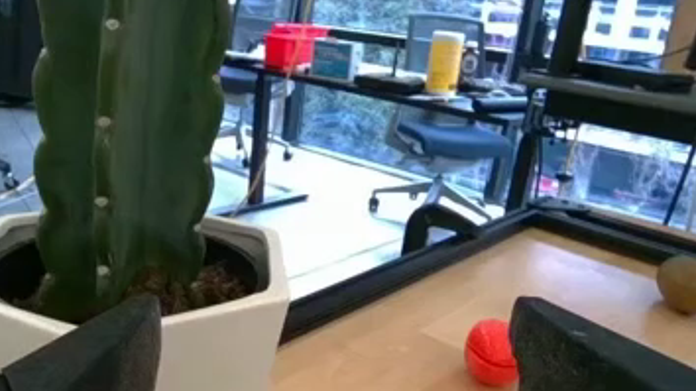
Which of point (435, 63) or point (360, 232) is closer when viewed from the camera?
point (435, 63)

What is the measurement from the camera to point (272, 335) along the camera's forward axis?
0.235 metres

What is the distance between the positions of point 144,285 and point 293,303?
0.847ft

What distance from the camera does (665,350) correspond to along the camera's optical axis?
0.537 m

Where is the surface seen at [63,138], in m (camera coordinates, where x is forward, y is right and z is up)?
(0.209, -0.097, 0.020)

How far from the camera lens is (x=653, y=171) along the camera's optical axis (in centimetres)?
309.4

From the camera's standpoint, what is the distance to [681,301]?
2.019 feet

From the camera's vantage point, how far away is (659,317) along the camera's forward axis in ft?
1.969

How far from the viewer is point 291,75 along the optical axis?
88.27 inches

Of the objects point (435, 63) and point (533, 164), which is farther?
point (435, 63)

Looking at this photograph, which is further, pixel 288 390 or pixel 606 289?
pixel 606 289

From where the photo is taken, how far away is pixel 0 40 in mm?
3510

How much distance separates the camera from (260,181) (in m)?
3.212

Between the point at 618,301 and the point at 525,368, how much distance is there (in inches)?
22.45

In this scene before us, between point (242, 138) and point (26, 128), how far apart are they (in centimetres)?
146.1

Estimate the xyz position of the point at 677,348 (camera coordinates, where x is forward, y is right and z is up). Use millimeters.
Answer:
(544, 267, -126)

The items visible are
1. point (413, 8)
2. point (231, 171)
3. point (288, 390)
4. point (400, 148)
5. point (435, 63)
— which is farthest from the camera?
point (413, 8)

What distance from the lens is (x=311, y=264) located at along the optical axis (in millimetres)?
2507

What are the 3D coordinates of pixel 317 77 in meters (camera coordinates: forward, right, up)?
(2.207, -0.111, 0.405)

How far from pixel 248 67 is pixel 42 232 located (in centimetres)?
226.1

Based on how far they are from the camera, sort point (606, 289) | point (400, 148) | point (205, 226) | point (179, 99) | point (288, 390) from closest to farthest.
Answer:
point (179, 99), point (205, 226), point (288, 390), point (606, 289), point (400, 148)

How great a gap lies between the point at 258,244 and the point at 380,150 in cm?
353.0

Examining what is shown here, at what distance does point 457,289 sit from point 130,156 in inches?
17.01
